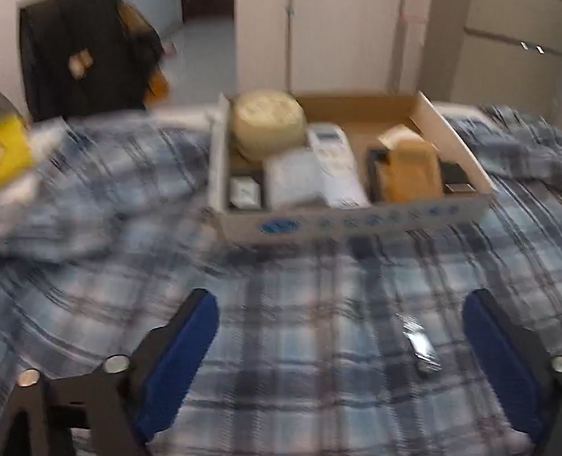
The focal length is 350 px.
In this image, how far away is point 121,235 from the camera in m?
0.288

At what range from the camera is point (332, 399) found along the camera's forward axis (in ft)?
0.611

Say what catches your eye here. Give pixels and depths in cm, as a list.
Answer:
- tan block [412,169]: 28.0 cm
- nail clipper [419,347]: 21.1 cm
- shallow cardboard box [353,220]: 26.5 cm
- white remote [336,160]: 32.8 cm
- plaid cloth [284,325]: 23.0 cm
- round cream tin [266,123]: 31.8 cm

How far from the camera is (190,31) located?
3.439m

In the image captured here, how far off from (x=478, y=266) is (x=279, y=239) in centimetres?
16.5

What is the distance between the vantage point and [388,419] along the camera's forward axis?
6.96 inches

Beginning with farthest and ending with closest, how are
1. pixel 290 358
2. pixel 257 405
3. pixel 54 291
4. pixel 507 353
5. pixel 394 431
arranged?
1. pixel 54 291
2. pixel 290 358
3. pixel 257 405
4. pixel 394 431
5. pixel 507 353

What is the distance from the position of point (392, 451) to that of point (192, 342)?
0.140 meters

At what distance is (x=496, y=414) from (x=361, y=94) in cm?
35.0

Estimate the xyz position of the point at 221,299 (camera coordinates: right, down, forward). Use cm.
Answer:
(-4.3, 5.1, 24.5)

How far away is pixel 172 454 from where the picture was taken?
166mm

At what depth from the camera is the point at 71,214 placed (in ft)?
0.883

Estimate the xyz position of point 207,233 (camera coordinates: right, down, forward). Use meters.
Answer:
(-0.061, 0.006, 0.288)

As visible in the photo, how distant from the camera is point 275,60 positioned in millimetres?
1592

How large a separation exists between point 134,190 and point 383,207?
225 millimetres

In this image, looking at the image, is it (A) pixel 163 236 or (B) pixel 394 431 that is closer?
(B) pixel 394 431

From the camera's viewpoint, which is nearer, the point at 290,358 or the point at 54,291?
the point at 290,358

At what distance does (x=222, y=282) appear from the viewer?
0.253 m
